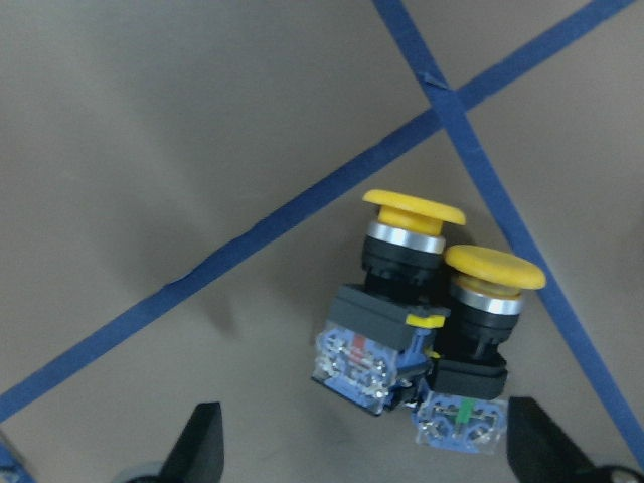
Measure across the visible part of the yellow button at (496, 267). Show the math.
Physical size ≈ 3.7 cm
Opposite edges: (445, 254), (544, 279)
Size in pixels = sqrt((544 - 445)^2 + (279 - 254)^2) = 102 px
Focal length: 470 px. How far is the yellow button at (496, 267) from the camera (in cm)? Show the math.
Distance = focal length * physical size / size in pixels = 470 * 3.7 / 102 = 17.0 cm
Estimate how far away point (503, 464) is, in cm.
22.4
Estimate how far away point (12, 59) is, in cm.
18.4
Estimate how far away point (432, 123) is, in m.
0.196
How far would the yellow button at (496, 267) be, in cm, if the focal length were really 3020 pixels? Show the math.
Distance = focal length * physical size / size in pixels = 3020 * 3.7 / 102 = 109.5 cm
